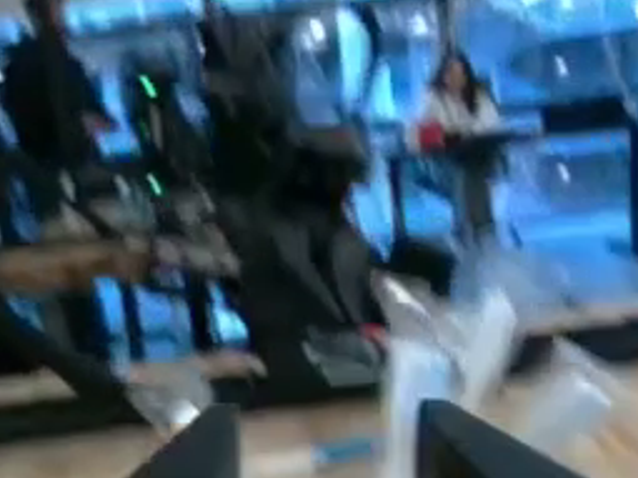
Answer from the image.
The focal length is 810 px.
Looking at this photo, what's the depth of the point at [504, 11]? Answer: 4.57 meters
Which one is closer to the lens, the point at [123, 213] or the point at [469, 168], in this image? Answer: the point at [123, 213]
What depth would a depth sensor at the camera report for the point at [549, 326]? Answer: 0.78 meters
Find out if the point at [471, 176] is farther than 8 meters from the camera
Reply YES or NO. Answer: NO
